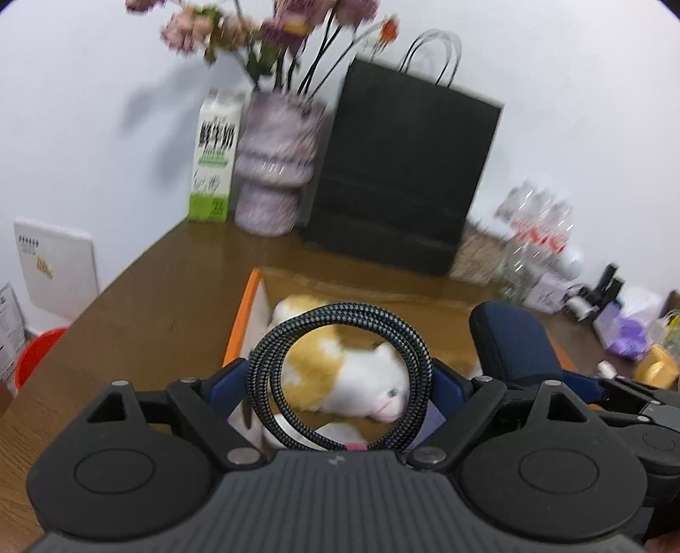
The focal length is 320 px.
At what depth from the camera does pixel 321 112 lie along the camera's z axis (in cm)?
45.4

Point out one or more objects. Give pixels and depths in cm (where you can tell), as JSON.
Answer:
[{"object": "coiled cable", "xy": [272, 353]}, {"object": "plush toy", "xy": [353, 383], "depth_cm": 23.8}, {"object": "box", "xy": [238, 332], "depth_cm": 21.3}]

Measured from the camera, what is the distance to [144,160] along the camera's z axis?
0.57 m

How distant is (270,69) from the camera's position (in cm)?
39.9

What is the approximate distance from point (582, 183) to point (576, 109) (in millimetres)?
180

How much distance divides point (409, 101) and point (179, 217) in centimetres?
52.7

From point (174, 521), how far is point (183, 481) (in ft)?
0.04

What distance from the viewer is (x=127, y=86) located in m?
0.48

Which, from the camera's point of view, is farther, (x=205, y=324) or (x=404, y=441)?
(x=205, y=324)

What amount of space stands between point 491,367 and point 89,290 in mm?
1006

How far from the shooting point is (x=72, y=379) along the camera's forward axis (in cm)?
19.9

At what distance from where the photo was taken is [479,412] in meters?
0.08

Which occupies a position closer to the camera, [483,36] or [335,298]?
[335,298]

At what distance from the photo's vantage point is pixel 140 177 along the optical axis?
588 millimetres

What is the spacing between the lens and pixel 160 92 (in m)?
0.50

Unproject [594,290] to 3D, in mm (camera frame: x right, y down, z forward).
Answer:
(735, 18, 690)

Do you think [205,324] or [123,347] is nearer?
[123,347]

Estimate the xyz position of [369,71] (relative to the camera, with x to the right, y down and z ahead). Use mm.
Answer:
(49, -327, 409)
